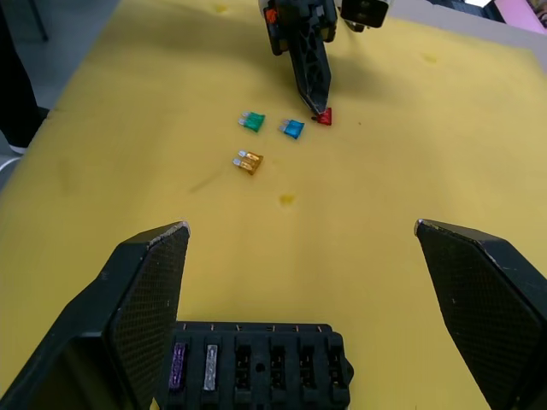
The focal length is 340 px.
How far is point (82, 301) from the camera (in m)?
0.060
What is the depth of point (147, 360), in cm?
7.0
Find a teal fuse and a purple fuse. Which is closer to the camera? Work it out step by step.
Teal fuse: at (251, 120), depth ≈ 28.2 cm
Purple fuse: at (177, 363), depth ≈ 15.5 cm
Compare the depths: 15.5 < 28.2
Answer: purple fuse
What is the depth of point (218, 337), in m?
0.168
